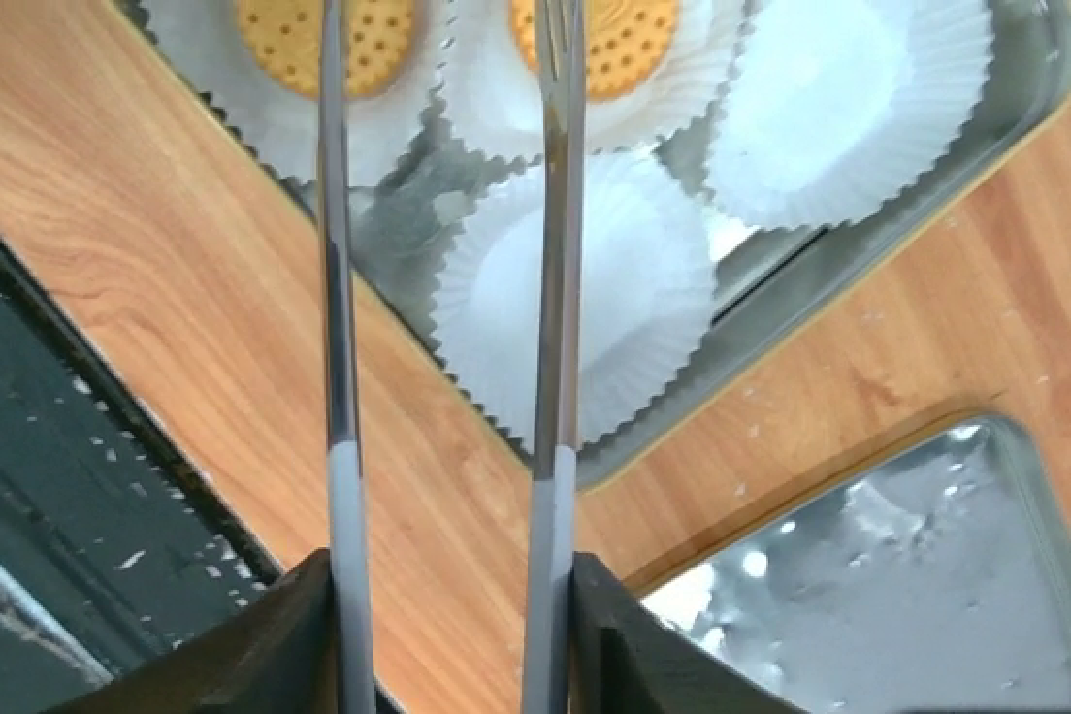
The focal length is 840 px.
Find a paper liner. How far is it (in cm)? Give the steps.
Pixel: (854, 92)
Edges: (720, 114), (971, 114)
Apparent span = 971 - 720 = 251 px
Real span: about 7.4 cm
Depth = focal length * real span / apparent span = 840 * 7.4 / 251 = 24.8 cm
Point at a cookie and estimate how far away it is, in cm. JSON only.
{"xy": [385, 49], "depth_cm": 22.4}
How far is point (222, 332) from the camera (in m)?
0.26
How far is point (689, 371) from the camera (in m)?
0.26
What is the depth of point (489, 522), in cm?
28.8
